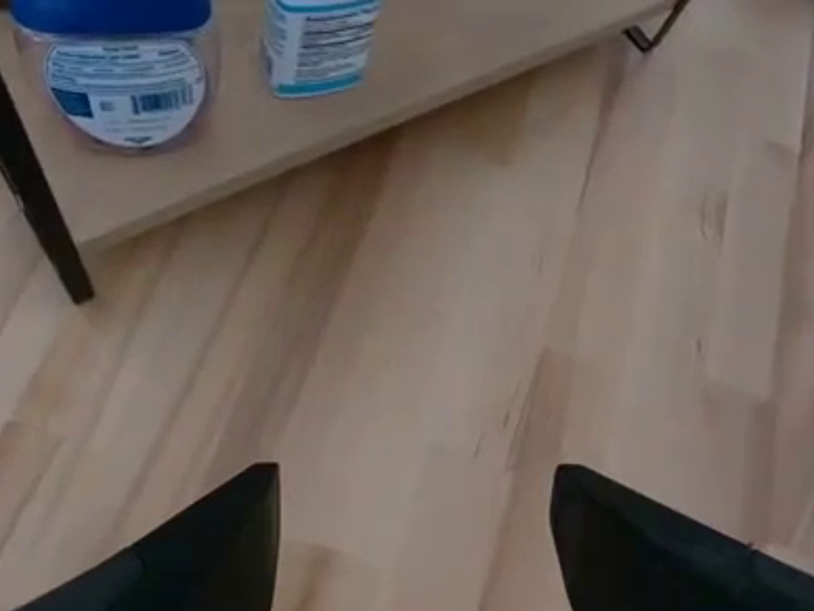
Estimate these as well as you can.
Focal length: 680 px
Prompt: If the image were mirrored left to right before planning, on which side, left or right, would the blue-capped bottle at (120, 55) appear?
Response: right

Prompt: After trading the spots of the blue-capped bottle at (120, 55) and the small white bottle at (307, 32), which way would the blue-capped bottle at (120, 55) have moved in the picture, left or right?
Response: right

